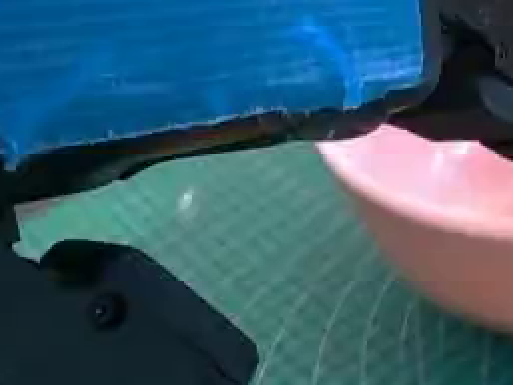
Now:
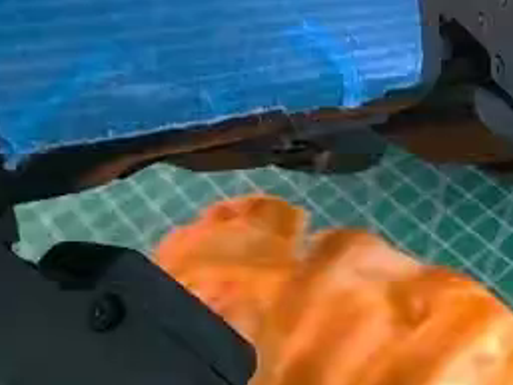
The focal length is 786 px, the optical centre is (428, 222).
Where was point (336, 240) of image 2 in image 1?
out of view
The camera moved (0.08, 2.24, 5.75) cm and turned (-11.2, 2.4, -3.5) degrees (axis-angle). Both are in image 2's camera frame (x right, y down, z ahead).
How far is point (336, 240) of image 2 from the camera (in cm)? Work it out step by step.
Same point in image 1: out of view, so can't triangulate
Depth ≈ 18.2 cm
